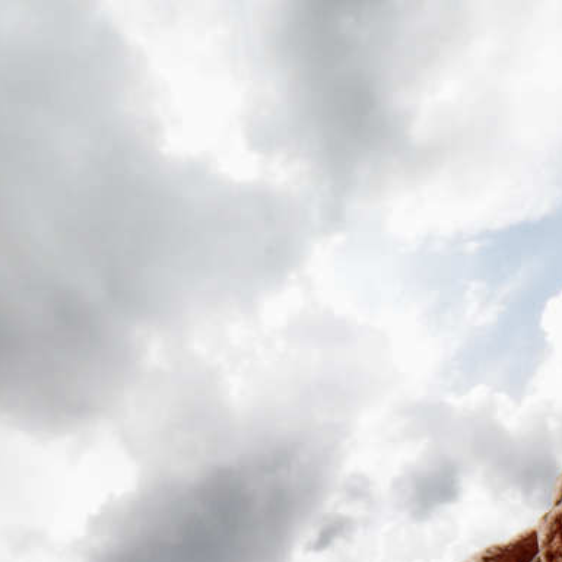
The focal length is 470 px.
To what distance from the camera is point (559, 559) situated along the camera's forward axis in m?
12.5

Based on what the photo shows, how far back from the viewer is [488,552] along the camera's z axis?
6645 centimetres

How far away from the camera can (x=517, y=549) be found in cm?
6541

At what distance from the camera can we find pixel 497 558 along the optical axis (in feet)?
212
